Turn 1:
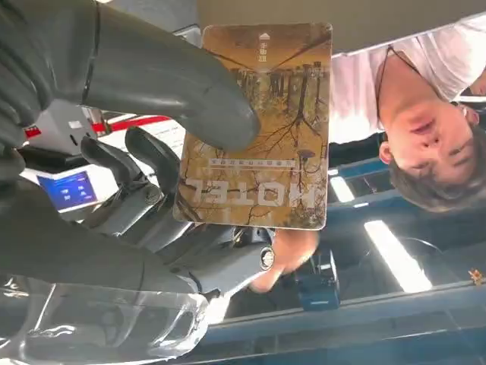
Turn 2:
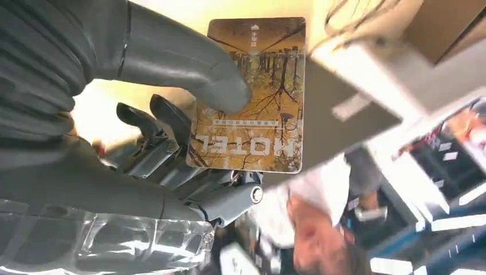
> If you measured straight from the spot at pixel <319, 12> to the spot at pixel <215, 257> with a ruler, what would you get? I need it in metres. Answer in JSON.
{"result_m": 1.86}
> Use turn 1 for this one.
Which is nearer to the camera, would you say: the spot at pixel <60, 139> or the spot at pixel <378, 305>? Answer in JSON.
{"result": "spot at pixel <60, 139>"}
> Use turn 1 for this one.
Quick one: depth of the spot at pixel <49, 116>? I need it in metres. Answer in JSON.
{"result_m": 1.24}
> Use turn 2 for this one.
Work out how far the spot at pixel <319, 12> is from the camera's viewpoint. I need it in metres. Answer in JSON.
{"result_m": 0.51}
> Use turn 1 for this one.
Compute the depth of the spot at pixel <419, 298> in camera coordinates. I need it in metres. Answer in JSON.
{"result_m": 2.38}
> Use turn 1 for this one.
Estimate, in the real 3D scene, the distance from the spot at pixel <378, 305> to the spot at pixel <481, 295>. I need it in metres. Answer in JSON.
{"result_m": 0.74}
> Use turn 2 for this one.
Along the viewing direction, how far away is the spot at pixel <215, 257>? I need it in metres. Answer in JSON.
{"result_m": 1.91}
